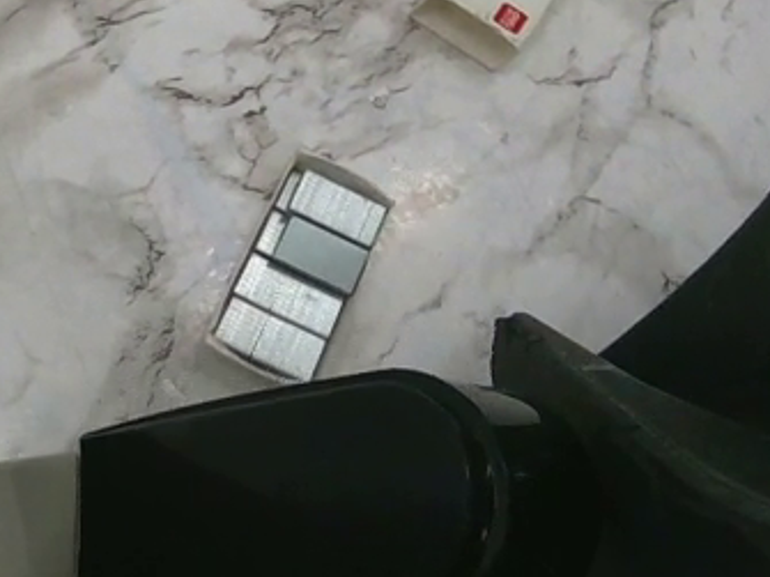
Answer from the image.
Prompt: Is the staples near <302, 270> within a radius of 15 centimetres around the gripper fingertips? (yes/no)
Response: Yes.

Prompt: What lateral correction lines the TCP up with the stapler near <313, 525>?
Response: About 0.011 metres to the right.

